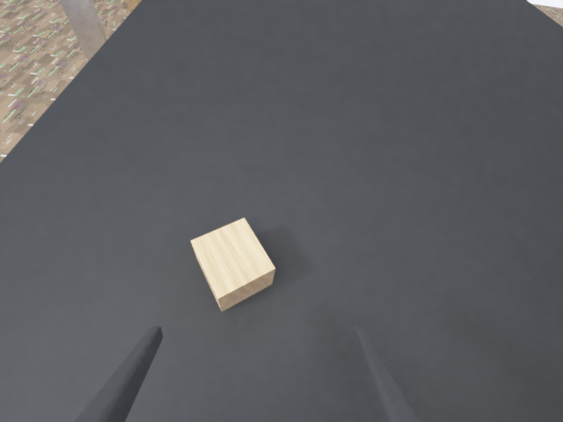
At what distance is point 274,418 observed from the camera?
0.19 metres

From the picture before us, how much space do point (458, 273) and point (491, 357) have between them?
75 mm

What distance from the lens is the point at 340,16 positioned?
2.063 ft

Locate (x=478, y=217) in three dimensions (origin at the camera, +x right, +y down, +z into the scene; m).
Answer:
(0.233, 0.008, 0.319)

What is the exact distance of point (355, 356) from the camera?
0.720 ft

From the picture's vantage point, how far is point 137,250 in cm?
25.2

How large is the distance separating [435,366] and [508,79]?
1.946ft

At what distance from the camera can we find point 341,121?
39.7cm

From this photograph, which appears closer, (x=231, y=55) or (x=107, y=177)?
(x=107, y=177)

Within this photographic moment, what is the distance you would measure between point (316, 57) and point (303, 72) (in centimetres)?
6.4

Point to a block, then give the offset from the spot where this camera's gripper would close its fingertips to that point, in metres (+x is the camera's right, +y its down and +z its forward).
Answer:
(233, 263), offset (-0.027, -0.017, 0.084)

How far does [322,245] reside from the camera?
27.5cm

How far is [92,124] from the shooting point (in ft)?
1.11

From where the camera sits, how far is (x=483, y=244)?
297mm

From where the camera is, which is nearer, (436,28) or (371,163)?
(371,163)

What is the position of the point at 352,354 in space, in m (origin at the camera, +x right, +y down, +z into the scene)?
(0.058, 0.118, 0.220)

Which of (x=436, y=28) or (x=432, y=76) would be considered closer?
(x=432, y=76)

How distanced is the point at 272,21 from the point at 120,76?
34.5 cm
